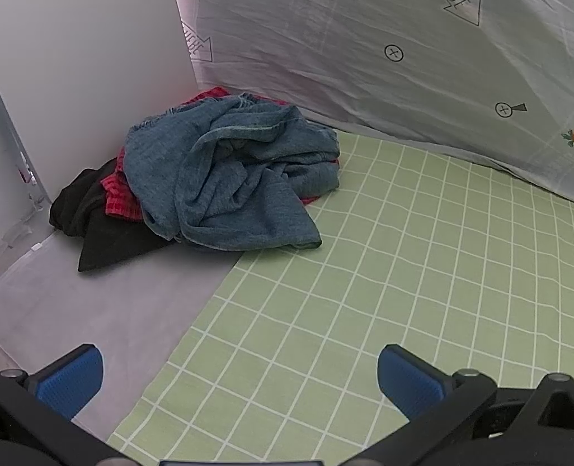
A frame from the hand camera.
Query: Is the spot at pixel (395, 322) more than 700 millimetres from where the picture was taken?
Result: no
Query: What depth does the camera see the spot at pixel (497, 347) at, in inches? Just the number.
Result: 15.6
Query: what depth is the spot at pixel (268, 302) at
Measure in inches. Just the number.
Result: 17.2
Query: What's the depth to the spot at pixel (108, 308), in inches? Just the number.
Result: 16.9
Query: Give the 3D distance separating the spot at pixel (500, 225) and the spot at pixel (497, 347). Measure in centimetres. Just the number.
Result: 20.1
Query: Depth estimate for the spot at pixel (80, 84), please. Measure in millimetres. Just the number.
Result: 532
